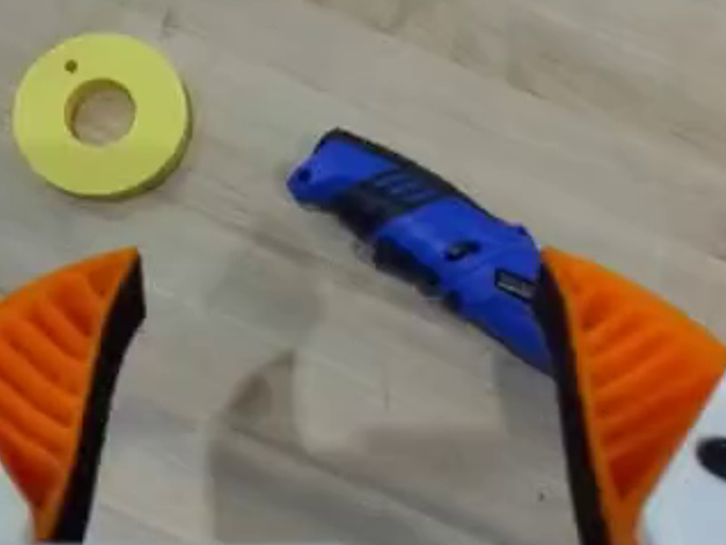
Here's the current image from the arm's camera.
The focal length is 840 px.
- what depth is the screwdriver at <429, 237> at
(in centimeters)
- 40.5cm
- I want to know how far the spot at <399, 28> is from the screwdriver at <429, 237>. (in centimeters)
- 13.4cm
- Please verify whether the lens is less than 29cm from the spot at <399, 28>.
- no
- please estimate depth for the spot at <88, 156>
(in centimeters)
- 42.1cm
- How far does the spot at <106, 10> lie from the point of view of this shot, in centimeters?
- 45.0cm
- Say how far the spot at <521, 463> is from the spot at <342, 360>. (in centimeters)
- 10.3cm
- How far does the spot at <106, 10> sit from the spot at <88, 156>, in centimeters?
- 9.1cm
